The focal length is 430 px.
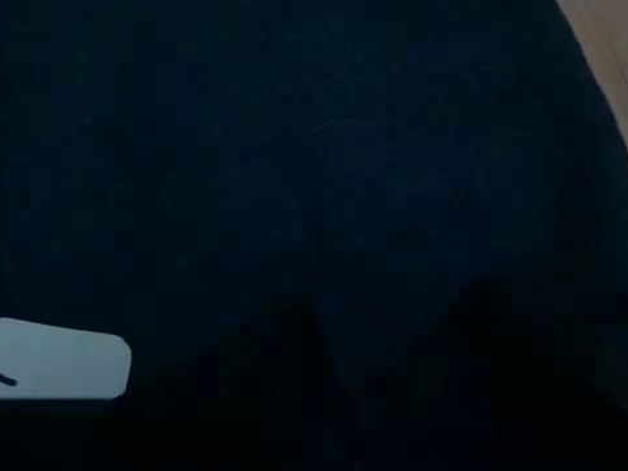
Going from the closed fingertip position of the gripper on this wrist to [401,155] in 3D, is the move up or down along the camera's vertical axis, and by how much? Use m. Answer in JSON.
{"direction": "up", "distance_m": 0.041}

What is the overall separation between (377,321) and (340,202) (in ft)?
0.11

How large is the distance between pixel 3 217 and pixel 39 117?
0.03m

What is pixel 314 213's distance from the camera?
114mm

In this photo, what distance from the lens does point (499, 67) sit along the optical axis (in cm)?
11.4

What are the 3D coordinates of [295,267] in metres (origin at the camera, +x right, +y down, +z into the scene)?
(-0.005, 0.008, 0.113)

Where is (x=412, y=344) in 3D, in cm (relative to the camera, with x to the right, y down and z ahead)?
(2.5, 2.8, 10.6)

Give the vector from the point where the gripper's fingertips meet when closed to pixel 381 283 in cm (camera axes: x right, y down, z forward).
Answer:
(-0.1, -0.7, 0.1)

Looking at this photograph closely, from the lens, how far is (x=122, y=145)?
0.12 metres

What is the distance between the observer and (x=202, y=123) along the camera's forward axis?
0.12m

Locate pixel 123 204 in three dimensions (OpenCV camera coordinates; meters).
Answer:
(-0.053, -0.009, 0.122)

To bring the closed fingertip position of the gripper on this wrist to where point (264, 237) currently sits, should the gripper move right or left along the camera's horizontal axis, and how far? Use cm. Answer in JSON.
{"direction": "left", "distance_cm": 3.2}

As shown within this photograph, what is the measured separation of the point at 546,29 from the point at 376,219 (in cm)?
7.1

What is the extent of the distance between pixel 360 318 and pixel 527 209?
0.172ft

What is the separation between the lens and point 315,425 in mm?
106

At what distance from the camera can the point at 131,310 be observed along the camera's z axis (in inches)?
4.60

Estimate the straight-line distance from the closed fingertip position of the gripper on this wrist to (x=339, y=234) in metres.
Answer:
0.02

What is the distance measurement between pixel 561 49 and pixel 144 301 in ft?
0.44

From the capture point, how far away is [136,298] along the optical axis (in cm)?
11.7

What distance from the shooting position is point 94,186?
12.3 centimetres

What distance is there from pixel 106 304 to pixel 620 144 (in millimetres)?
143

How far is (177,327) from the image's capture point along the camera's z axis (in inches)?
4.52
